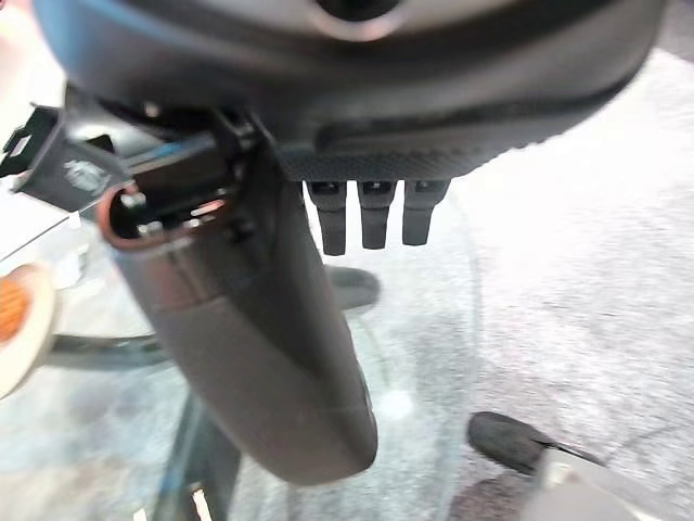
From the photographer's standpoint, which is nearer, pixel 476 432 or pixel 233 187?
pixel 233 187

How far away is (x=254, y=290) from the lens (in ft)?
0.21

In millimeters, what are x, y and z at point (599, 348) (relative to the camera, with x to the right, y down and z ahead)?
(422, 133, 548)

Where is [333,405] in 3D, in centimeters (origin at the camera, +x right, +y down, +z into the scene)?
(-0.3, 3.7, 8.9)

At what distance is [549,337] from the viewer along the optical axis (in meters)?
0.58

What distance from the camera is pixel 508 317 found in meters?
0.61

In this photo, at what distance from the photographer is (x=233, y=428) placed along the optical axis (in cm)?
8.3

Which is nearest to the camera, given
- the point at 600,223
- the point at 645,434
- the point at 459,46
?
the point at 459,46

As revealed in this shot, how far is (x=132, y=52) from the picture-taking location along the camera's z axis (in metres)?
0.04

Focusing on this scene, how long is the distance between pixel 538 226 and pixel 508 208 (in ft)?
0.22

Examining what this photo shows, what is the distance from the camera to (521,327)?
0.60 meters

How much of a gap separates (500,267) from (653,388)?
0.959 feet

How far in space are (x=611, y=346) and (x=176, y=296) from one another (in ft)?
2.25

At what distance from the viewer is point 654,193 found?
0.60m

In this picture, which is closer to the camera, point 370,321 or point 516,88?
point 516,88

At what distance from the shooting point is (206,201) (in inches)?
2.39

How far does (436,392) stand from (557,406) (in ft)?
0.63

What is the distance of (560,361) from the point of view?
1.837ft

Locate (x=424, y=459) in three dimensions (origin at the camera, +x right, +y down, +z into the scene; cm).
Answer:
(13.5, 32.9, 56.7)

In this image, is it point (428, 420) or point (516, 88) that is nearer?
point (516, 88)

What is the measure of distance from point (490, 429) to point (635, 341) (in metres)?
0.28

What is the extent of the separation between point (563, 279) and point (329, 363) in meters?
0.65

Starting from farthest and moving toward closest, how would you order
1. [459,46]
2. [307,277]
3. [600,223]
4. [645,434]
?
[600,223] → [645,434] → [307,277] → [459,46]
